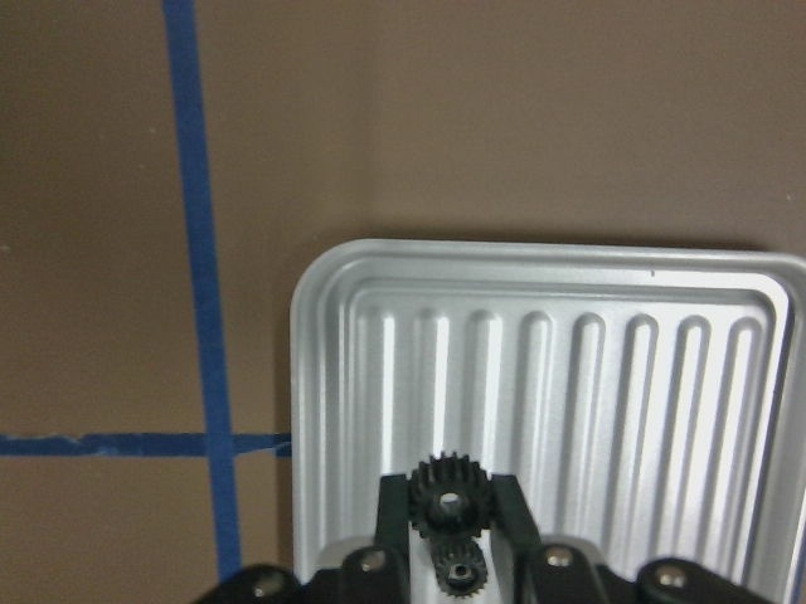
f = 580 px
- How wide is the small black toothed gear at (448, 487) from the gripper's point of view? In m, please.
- about 0.021 m
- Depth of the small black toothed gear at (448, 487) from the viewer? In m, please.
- about 0.151 m
